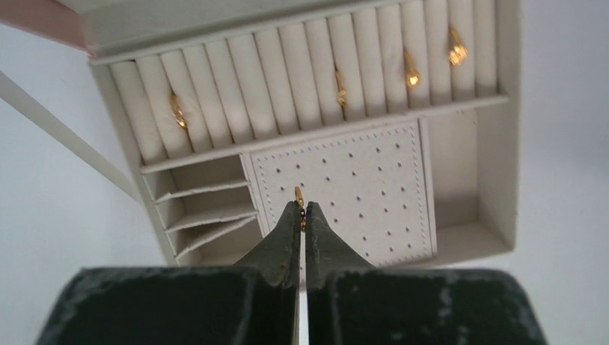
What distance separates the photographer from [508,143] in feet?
0.62

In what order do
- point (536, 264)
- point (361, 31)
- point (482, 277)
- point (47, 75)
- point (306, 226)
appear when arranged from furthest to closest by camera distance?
point (536, 264)
point (47, 75)
point (361, 31)
point (306, 226)
point (482, 277)

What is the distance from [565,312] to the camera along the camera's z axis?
1.105 feet

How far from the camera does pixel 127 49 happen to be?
16.5 cm

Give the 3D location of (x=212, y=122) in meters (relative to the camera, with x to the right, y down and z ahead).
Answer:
(-0.055, -0.030, 0.190)

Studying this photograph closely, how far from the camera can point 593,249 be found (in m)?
0.31

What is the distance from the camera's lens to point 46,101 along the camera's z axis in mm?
247

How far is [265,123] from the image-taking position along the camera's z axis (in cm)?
19.0

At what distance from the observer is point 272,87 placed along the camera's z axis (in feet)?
0.61

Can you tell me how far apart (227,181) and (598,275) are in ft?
1.25

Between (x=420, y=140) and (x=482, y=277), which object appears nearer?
(x=482, y=277)

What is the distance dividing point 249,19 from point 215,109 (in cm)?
5.4

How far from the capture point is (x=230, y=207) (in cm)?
20.9

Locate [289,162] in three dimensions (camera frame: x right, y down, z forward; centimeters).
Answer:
(-0.9, -0.6, 19.3)

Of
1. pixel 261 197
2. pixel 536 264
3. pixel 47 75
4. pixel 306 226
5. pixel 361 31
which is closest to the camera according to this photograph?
pixel 306 226

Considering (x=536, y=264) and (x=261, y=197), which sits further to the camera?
(x=536, y=264)

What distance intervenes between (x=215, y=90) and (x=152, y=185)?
2.70 inches

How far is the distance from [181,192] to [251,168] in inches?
1.83

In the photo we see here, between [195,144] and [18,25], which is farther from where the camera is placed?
[195,144]

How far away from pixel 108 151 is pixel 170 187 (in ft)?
0.31

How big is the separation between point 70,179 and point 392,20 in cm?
27.7

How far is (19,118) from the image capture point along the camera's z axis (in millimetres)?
251

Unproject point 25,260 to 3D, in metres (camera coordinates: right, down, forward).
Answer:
(-0.254, 0.080, 0.293)
